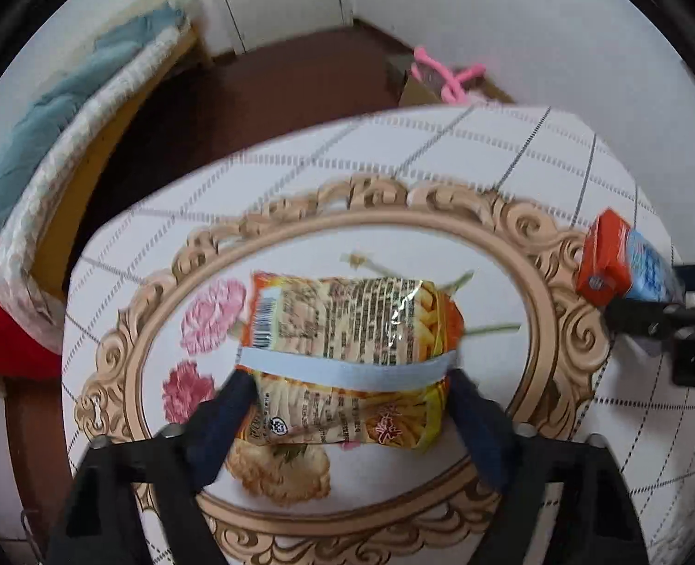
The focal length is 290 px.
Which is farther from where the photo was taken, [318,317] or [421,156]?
[421,156]

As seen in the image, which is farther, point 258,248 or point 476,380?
point 258,248

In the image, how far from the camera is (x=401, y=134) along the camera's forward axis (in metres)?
0.180

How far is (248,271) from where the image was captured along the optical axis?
0.487 ft

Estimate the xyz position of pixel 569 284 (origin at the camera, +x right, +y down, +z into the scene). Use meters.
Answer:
(0.122, -0.001, 0.121)

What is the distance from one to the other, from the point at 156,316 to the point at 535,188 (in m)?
0.254

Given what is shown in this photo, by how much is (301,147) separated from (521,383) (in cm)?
19.9

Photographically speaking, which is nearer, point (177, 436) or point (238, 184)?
point (177, 436)

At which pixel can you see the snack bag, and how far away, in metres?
[350,351], 0.100 metres

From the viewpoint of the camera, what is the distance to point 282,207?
0.539 ft

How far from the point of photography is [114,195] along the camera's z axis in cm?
91.2

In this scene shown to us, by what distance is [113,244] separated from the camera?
18.3 cm

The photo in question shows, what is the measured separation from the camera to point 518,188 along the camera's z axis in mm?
150

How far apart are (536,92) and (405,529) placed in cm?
83.9

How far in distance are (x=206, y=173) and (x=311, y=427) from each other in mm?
198

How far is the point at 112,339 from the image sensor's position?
0.472 feet

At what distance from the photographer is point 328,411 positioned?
9.6 centimetres

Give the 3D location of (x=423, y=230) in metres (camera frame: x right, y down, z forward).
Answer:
(0.041, -0.028, 0.145)
